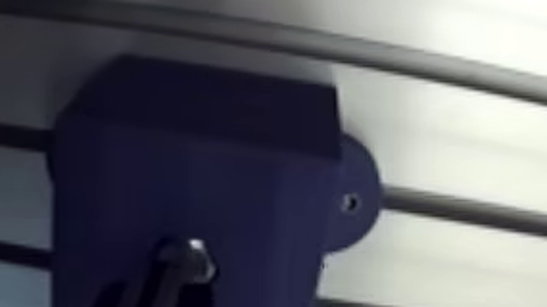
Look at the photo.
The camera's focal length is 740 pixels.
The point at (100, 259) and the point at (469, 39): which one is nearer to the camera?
the point at (100, 259)

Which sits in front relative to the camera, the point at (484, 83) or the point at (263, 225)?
the point at (263, 225)

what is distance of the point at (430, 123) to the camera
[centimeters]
about 25.1 cm

